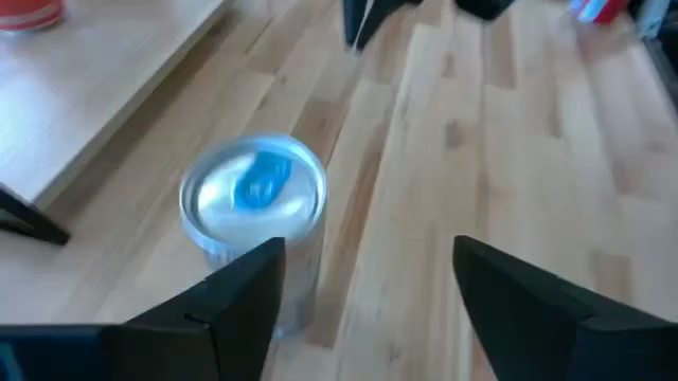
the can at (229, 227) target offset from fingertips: 0.048 meters left; 0.005 meters up; 0.009 meters forward.
